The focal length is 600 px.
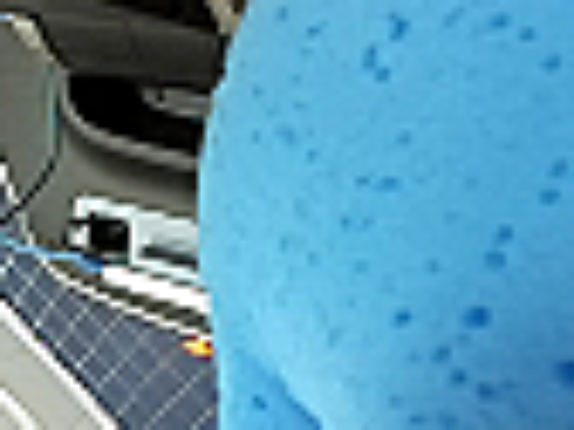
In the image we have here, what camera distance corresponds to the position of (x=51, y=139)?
1.542ft

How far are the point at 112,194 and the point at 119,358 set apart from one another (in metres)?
0.59

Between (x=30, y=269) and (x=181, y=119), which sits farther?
(x=30, y=269)

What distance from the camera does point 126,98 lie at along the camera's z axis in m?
0.46

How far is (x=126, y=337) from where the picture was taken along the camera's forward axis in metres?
0.95

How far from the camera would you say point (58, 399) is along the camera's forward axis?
1.02m

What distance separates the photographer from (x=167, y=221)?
0.44m

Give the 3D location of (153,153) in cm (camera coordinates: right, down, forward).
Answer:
(-9.0, -4.2, 40.8)

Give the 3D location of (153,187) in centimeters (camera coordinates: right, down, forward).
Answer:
(-9.8, -2.0, 44.3)

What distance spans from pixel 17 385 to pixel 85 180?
67.8 cm

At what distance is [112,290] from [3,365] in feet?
2.15

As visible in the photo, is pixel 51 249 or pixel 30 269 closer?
pixel 51 249

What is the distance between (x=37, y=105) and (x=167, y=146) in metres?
0.13

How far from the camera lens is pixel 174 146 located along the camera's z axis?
1.352 ft

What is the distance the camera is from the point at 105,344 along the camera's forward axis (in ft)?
3.20

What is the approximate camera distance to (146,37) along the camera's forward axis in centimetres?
31.9
